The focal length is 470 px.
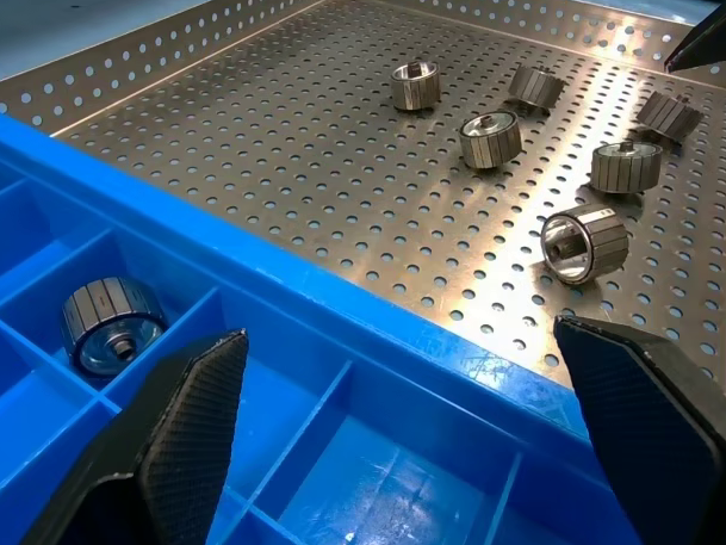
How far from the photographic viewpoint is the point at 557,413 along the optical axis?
0.119 meters

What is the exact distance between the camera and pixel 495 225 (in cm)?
26.2

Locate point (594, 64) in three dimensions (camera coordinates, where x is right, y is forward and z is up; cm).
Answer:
(20.6, 42.1, 18.6)

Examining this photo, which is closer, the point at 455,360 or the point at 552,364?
the point at 455,360

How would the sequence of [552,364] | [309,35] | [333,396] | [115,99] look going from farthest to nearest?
1. [309,35]
2. [115,99]
3. [552,364]
4. [333,396]

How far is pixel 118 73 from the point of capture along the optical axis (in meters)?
0.342

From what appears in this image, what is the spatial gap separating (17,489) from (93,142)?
0.258m

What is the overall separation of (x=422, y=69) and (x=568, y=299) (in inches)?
8.80

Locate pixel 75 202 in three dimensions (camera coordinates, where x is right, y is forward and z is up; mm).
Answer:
(-117, 188, 29)

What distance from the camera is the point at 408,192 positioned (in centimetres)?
28.7

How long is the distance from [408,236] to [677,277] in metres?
0.141

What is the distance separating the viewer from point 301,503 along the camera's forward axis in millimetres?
160

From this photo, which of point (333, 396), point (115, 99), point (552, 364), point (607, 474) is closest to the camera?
point (607, 474)

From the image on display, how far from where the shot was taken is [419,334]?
13.6 centimetres

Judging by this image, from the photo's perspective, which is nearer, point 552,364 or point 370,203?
point 552,364

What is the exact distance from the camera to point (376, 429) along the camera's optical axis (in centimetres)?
17.7

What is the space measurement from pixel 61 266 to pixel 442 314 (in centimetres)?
15.8

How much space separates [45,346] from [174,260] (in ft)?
0.216

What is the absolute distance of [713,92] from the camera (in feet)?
1.296

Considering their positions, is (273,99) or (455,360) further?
(273,99)

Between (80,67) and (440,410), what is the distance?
33.4 centimetres

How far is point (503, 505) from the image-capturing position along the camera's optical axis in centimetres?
12.6

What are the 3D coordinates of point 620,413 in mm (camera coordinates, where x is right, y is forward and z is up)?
(43, 78, -23)
